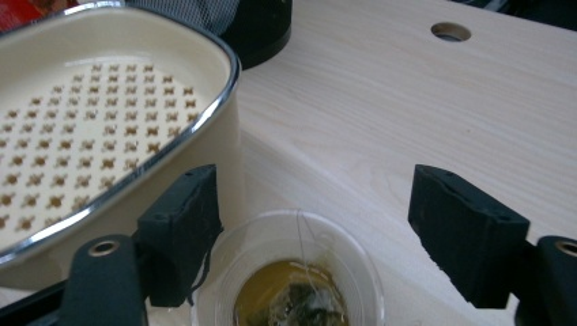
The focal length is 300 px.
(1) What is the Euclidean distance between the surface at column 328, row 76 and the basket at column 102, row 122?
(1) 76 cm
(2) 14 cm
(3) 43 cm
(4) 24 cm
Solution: 4
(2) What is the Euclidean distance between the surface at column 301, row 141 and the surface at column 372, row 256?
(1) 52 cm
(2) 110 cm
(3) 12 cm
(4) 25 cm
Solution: 3
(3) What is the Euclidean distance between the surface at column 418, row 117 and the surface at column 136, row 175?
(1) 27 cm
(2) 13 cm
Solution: 1
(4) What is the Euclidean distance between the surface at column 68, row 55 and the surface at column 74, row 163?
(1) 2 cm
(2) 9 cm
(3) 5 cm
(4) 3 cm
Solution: 2
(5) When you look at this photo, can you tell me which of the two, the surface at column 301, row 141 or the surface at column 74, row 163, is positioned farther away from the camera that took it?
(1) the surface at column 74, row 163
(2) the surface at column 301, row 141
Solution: 2
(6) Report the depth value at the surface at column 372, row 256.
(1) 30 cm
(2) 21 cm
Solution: 2
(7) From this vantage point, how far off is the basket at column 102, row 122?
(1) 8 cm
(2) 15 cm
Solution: 2
